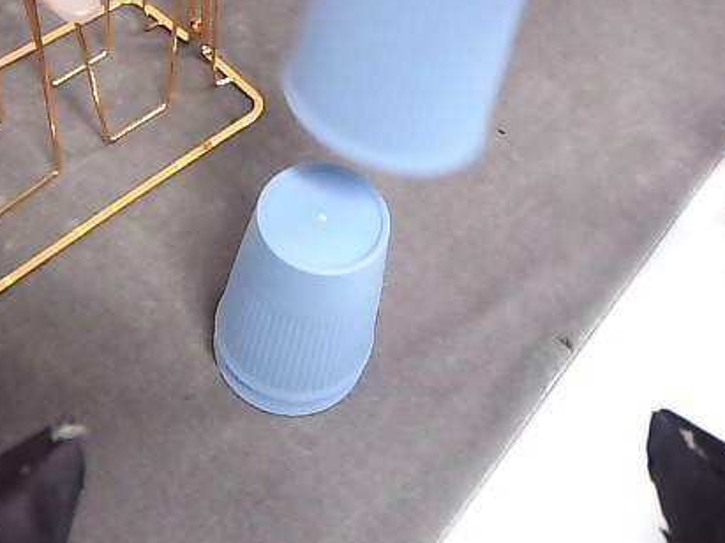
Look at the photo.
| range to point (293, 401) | 40.8 cm. |
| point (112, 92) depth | 50.5 cm. |
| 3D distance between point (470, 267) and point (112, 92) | 25.0 cm. |
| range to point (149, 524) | 38.5 cm. |
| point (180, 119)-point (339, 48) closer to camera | Point (339, 48). |
